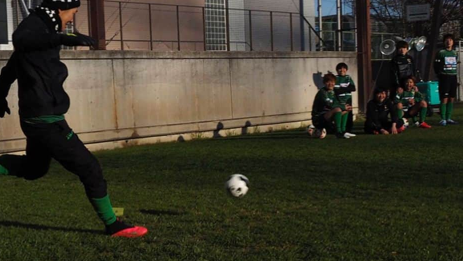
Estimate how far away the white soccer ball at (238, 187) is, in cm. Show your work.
Opposite edges: (237, 173), (237, 197)
True size ≈ 22.0 cm
Apparent size = 197 − 173 = 24 px
Focal length ≈ 670 px
Depth = focal length × true size / apparent size = 670 × 22.0 / 24 = 614.2 cm
